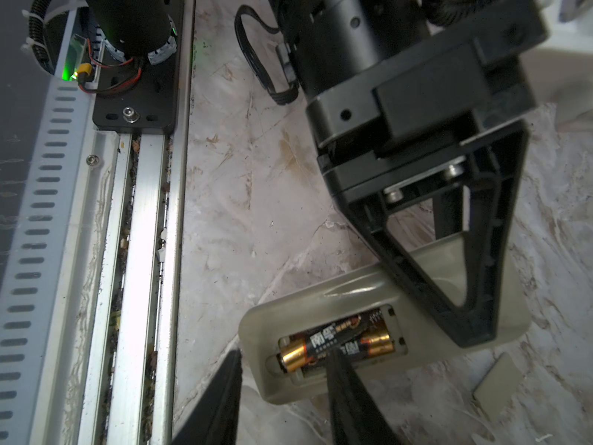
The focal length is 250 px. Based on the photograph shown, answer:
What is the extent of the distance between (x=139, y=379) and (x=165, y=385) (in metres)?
0.019

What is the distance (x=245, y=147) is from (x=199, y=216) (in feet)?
0.258

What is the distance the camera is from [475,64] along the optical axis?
69mm

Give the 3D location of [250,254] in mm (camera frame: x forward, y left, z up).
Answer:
(223, 42, -27)

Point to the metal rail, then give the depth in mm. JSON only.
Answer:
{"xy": [139, 230], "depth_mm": 211}

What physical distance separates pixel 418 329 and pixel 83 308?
23.1 cm

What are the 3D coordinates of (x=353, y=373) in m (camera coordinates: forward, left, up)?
(0.080, -0.018, -0.044)

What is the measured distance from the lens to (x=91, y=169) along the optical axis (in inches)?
8.44

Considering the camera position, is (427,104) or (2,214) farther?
(2,214)

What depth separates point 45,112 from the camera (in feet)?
0.722

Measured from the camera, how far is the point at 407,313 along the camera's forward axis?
11.4 centimetres

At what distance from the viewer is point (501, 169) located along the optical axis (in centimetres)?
9.1

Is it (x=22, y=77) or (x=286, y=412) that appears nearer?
(x=286, y=412)

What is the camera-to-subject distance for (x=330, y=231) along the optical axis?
24.2 cm

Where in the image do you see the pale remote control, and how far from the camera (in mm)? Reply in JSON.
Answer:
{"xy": [340, 293], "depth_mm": 121}

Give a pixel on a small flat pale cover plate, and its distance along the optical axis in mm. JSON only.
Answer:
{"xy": [499, 379], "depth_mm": 231}

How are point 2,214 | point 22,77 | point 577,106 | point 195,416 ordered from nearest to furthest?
point 195,416, point 577,106, point 2,214, point 22,77

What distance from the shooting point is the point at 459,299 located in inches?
4.34

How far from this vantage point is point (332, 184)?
0.305 ft

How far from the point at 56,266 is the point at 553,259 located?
471mm
